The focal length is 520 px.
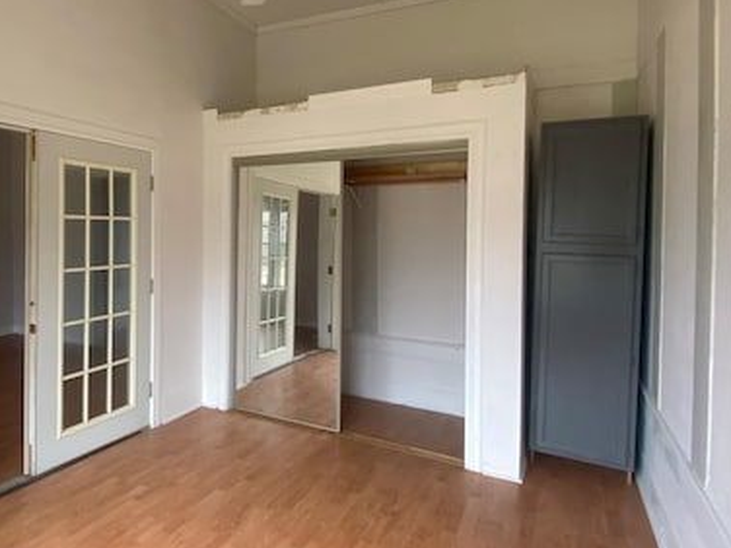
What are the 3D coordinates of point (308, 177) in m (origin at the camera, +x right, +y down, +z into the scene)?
(-0.49, -0.79, 4.15)

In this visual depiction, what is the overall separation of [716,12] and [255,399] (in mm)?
3817

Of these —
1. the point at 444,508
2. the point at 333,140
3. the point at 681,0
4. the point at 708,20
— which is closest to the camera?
the point at 708,20

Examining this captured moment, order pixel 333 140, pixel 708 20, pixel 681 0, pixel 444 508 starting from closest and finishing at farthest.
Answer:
1. pixel 708 20
2. pixel 681 0
3. pixel 444 508
4. pixel 333 140

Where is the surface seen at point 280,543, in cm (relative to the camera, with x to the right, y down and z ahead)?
(-43, 130, 258)

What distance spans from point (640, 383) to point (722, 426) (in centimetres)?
157

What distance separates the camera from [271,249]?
175 inches

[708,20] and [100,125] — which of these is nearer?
[708,20]

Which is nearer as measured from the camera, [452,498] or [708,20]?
[708,20]

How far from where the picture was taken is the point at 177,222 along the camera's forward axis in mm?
3898

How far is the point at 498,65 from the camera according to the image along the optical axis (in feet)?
14.0

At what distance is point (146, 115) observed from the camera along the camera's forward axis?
349 centimetres

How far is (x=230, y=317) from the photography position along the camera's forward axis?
4.24m

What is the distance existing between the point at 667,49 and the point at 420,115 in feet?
4.28

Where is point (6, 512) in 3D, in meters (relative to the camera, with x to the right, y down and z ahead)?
(-1.90, 1.26, 2.55)

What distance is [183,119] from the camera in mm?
3879

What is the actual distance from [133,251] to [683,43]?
3.31 meters

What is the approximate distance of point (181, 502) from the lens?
112 inches

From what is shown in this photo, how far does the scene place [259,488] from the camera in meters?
3.07

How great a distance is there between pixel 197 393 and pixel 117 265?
1406mm

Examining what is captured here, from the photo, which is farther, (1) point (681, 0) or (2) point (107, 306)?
(2) point (107, 306)

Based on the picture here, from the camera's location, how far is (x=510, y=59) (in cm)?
425

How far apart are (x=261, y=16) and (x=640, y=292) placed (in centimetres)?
377
